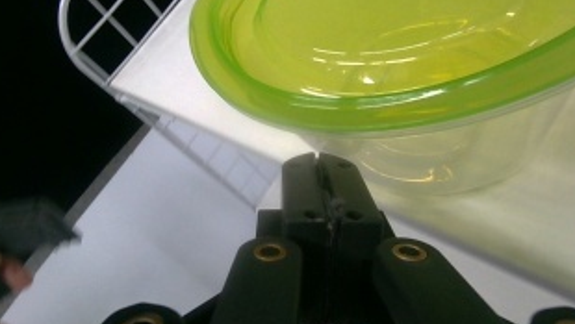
Q: Which object has the greater depth, the spot at pixel (13,219) or the spot at pixel (206,258)?
A: the spot at pixel (206,258)
Q: distance camera the spot at pixel (60,154)
A: 49.8 cm
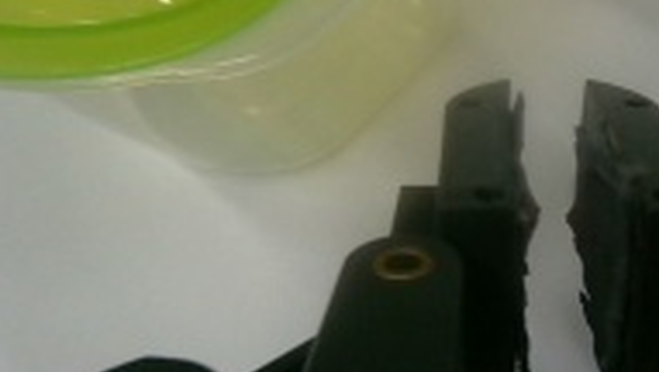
Q: Which object has the greater depth, the spot at pixel (357,191) or the spot at pixel (460,160)?
A: the spot at pixel (357,191)
Q: distance camera the spot at pixel (239,291)
A: 14.4 cm
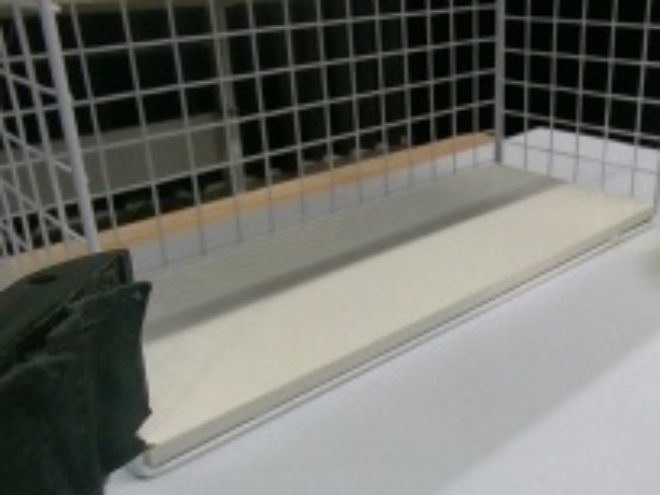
Q: Which object has the greater depth, the spot at pixel (50,444) or the spot at pixel (406,376)?
A: the spot at pixel (406,376)
Q: distance camera the spot at pixel (554,464)
A: 27.4 cm
